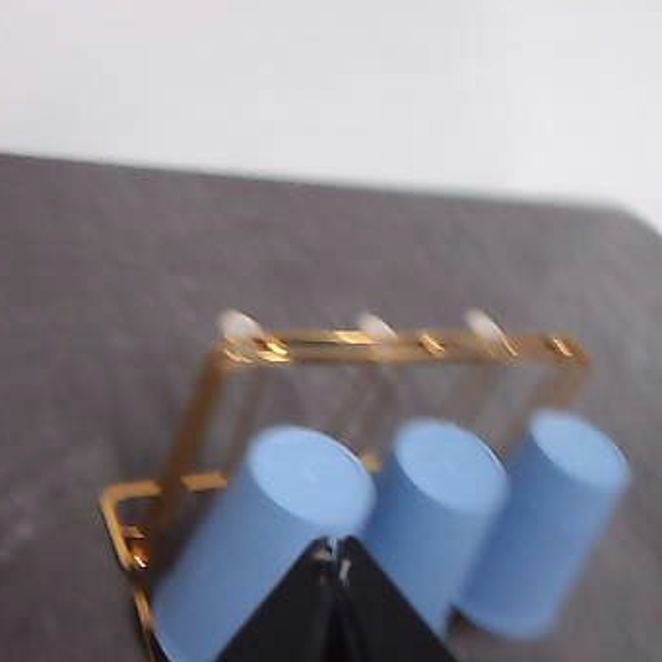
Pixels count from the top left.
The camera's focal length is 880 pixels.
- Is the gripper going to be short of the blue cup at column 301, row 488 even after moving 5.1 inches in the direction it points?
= Yep
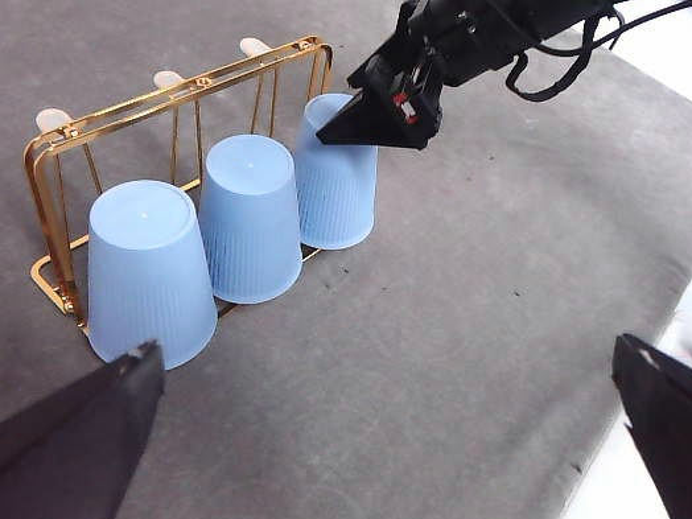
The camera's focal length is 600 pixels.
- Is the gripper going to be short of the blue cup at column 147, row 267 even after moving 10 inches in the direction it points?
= Nope
